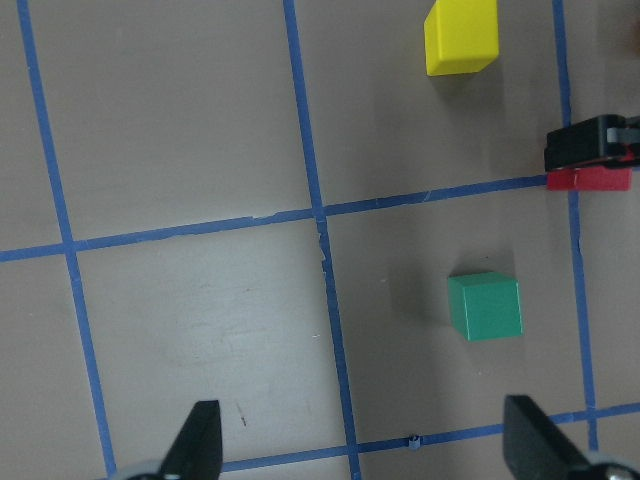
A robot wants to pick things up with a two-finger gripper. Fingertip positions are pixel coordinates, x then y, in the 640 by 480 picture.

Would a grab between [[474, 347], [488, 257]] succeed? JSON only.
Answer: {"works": true}

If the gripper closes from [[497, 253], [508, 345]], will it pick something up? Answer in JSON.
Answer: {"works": true}

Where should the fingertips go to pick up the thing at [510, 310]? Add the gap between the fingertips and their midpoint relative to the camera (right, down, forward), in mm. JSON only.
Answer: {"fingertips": [[437, 303], [523, 303]], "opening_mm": 80, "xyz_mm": [146, 57, 427]}

